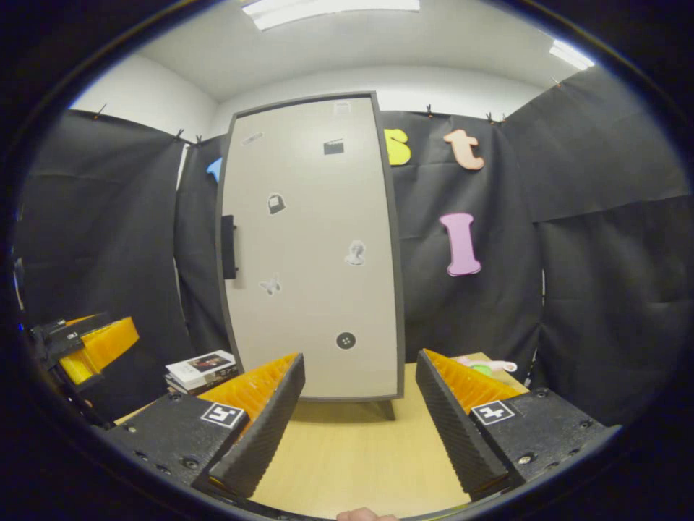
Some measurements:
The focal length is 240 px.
The camera's distance to the spot at pixel x=186, y=302 is greater than its distance to the spot at pixel x=370, y=338 by 0.55 m.
Comparing the spot at pixel x=452, y=430 and the spot at pixel x=383, y=402, the smaller distance from the camera belongs to the spot at pixel x=452, y=430.
Of the spot at pixel x=462, y=350 and the spot at pixel x=277, y=311, the more remote from the camera is the spot at pixel x=462, y=350.
The depth of the spot at pixel x=414, y=183 is 1.00 m.
The actual distance between the spot at pixel x=414, y=183 and the spot at pixel x=370, y=338 is close to 0.85 m.
